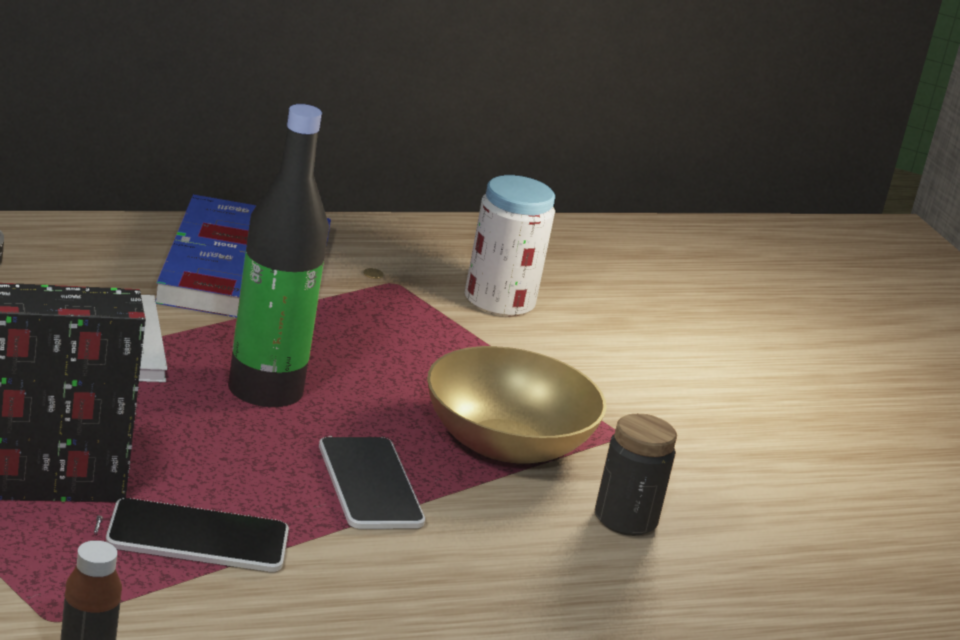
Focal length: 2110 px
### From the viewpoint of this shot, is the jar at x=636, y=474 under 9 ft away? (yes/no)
yes

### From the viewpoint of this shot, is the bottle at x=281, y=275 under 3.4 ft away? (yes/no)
no

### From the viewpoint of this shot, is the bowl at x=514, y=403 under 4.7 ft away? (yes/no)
no

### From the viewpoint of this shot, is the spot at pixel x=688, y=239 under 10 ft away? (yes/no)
yes

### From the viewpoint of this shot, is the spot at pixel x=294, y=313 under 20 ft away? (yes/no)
yes

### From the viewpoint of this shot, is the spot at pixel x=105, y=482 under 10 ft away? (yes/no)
yes

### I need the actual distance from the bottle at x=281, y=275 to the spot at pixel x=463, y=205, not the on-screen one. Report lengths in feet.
roughly 2.3 ft

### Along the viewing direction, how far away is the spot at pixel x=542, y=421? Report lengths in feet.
roughly 7.0 ft

